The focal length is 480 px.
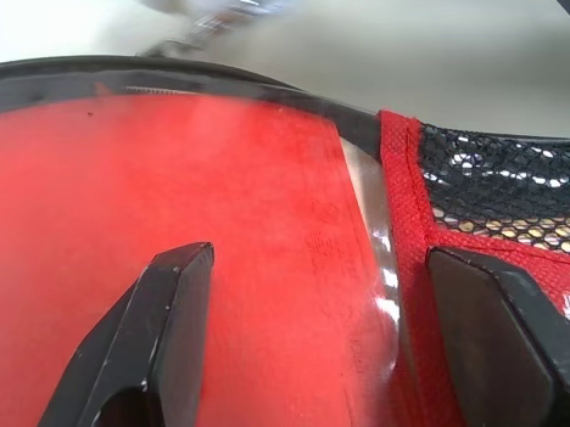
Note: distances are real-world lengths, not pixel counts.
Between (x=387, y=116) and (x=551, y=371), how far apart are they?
104 millimetres

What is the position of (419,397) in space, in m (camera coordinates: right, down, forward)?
(0.026, 0.035, 0.090)

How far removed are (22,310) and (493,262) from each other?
9.5 centimetres

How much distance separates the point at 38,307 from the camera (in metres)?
0.100

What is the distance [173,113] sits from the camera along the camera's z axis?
0.149m

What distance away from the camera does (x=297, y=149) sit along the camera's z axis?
0.462 feet

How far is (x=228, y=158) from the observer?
137mm

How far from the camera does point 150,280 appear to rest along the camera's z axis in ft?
0.252

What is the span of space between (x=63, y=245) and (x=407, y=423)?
0.085 meters

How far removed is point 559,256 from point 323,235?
56mm

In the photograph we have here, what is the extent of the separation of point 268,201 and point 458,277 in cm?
5.5

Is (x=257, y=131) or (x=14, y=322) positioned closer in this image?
(x=14, y=322)

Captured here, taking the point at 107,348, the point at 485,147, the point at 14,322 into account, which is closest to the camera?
the point at 107,348

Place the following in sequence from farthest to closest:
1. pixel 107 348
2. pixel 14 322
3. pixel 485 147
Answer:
1. pixel 485 147
2. pixel 14 322
3. pixel 107 348

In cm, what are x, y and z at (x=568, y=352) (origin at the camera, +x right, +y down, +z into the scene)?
(3.8, 1.9, 6.3)

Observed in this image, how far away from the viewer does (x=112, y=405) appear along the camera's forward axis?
57 mm

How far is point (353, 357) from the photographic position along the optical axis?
9.8cm

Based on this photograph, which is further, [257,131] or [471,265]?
[257,131]

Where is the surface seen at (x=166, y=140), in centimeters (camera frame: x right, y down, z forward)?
(-3.5, -2.2, 14.1)

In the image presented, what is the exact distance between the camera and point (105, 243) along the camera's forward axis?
0.373ft

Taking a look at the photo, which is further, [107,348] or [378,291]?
[378,291]

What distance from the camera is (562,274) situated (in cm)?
10.8

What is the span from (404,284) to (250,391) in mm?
41
